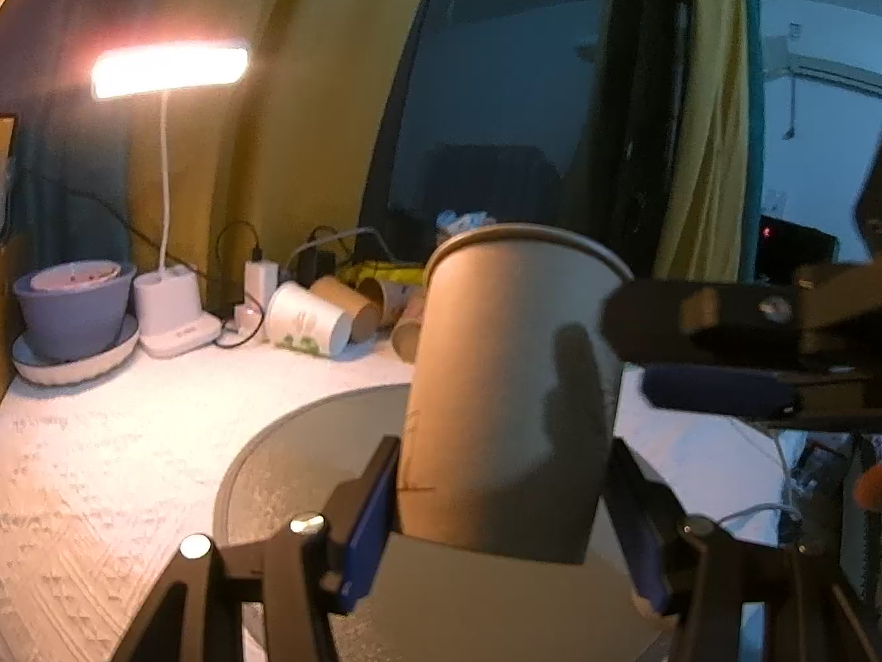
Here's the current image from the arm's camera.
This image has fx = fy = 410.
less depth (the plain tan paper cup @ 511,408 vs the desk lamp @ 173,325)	the plain tan paper cup
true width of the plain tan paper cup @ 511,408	5.3 centimetres
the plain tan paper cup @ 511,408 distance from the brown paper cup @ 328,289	43.1 centimetres
